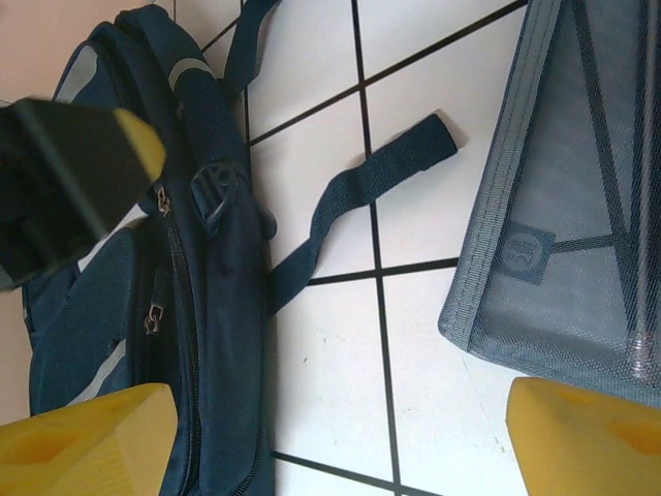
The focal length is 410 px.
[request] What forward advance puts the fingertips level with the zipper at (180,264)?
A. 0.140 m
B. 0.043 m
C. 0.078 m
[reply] A.
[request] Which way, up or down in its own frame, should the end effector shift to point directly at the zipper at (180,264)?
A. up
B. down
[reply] B.
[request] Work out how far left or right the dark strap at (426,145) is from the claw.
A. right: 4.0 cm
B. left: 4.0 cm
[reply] A.
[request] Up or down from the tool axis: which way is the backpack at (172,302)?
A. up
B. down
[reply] B.
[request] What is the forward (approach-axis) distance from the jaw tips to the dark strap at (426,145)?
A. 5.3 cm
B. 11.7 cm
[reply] B.
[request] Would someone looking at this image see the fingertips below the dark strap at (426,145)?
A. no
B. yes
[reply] B.
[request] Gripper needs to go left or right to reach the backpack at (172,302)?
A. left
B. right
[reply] A.
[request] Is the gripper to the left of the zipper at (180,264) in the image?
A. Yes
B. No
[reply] B.
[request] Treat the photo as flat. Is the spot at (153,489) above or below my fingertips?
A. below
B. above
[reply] A.
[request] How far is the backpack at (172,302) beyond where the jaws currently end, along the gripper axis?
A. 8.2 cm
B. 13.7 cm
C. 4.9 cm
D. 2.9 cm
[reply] B.
